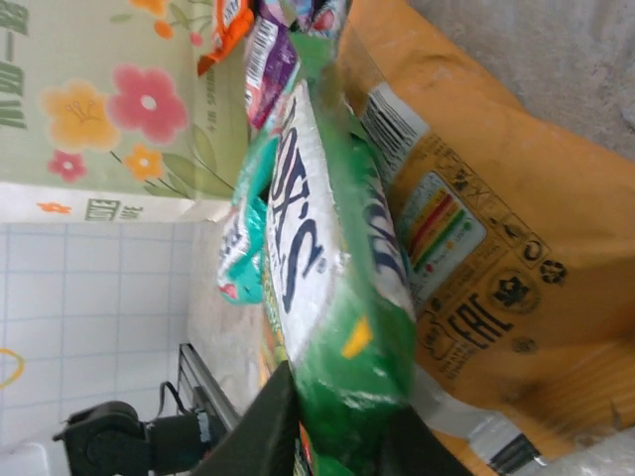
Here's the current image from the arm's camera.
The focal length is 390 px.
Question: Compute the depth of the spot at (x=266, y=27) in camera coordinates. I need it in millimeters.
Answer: 215

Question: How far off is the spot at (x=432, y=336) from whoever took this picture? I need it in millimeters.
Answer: 98

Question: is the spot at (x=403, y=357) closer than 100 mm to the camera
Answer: Yes

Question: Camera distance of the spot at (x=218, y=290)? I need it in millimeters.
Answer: 484

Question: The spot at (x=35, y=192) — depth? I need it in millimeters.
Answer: 295

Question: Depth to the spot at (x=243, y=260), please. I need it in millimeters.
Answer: 179

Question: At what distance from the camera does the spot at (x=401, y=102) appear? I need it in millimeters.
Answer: 107

